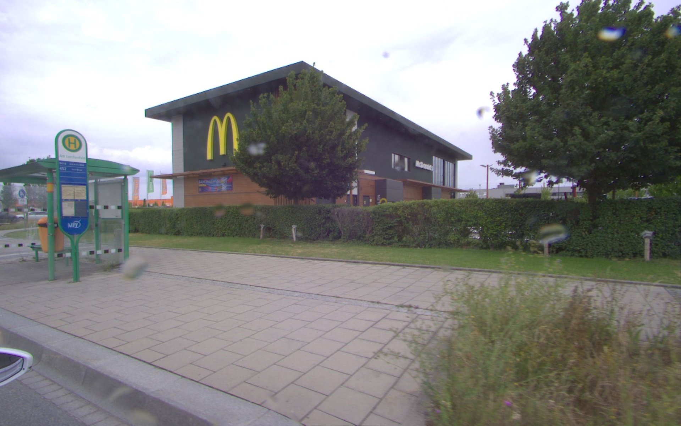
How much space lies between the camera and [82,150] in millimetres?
7271

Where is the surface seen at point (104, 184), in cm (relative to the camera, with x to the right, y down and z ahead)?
(-615, -87, 907)

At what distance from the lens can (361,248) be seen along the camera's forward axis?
10898mm

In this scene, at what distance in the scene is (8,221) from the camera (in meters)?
30.9

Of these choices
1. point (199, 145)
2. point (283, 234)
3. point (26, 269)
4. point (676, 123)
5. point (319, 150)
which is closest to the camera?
point (676, 123)

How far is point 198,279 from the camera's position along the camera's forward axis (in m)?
6.84

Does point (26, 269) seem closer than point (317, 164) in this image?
Yes

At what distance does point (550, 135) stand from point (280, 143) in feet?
28.8

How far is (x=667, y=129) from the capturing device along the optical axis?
21.0 ft

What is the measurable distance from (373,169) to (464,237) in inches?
790

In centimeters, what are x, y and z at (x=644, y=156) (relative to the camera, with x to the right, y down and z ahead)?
(610, -123, 700)

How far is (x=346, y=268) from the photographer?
7.62 metres

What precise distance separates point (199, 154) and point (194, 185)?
2.34 metres

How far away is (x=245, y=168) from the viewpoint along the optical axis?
1334 centimetres

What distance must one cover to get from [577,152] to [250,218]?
12098 millimetres

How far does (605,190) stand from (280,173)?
9582 millimetres

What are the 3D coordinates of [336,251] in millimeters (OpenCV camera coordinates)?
(-121, 891, 9998)

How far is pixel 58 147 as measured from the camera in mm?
6829

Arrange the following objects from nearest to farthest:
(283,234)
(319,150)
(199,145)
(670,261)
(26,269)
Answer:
(670,261) → (26,269) → (319,150) → (283,234) → (199,145)

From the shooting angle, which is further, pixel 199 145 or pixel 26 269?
pixel 199 145

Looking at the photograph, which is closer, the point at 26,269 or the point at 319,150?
the point at 26,269

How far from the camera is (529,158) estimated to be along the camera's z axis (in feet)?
29.6

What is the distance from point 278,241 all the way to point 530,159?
8.85m
